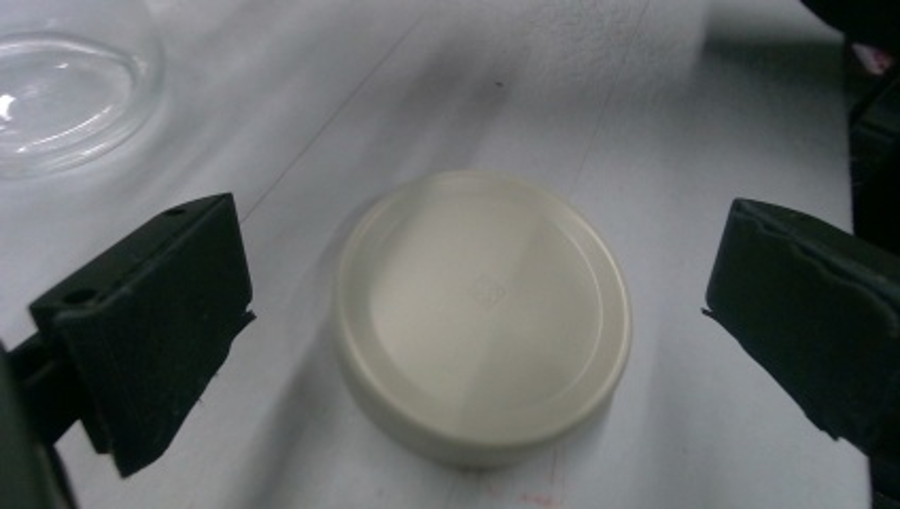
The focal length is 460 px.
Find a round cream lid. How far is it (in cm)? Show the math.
Pixel: (482, 312)
Edges: (406, 186), (545, 439)
Apparent span = √((545 - 406)² + (439 - 186)²) = 289 px
Physical span ≈ 7.9 cm
Depth = focal length × physical span / apparent span = 460 × 7.9 / 289 = 12.6 cm
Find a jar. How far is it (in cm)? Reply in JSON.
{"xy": [64, 96], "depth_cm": 16.1}
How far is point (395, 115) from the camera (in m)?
0.179
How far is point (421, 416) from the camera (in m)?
0.106
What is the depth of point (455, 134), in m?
0.179
